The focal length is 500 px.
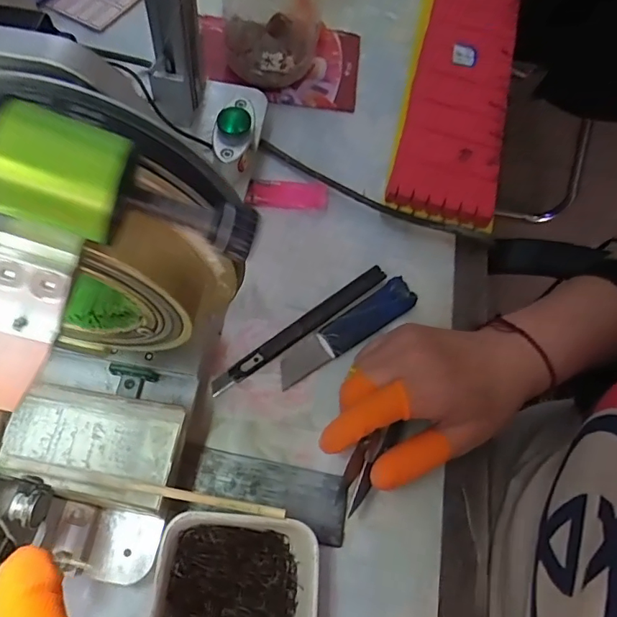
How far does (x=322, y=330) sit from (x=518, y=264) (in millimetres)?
229

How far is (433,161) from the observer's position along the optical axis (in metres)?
0.372

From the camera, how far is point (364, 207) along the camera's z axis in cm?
37.0

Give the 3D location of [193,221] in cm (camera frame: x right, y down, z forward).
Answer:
(-2.9, -2.2, 12.5)

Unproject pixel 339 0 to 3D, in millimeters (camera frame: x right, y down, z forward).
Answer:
(26, -274, 452)

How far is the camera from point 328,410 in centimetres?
31.2

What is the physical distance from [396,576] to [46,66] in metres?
0.287

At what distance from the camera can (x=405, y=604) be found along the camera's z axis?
0.274 m

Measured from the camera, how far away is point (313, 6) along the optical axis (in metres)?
0.430

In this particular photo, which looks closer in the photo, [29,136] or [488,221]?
[29,136]

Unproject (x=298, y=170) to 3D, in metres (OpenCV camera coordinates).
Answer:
(-0.009, -0.104, 0.382)

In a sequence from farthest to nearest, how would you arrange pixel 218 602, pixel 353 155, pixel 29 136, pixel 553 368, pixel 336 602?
pixel 353 155
pixel 553 368
pixel 336 602
pixel 218 602
pixel 29 136

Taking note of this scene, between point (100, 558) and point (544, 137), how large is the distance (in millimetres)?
1197

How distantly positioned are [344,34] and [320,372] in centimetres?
31.1

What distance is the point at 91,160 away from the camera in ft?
0.372

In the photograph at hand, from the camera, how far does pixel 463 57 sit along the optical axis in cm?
41.1

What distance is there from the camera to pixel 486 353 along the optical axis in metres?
0.289

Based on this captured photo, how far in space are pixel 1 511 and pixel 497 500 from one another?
306mm

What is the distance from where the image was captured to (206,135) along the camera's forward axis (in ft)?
1.226

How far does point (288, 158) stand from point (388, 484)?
0.246 m

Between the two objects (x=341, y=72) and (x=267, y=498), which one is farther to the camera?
(x=341, y=72)

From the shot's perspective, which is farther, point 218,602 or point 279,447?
point 279,447

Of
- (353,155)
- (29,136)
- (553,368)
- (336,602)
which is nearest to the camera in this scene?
(29,136)
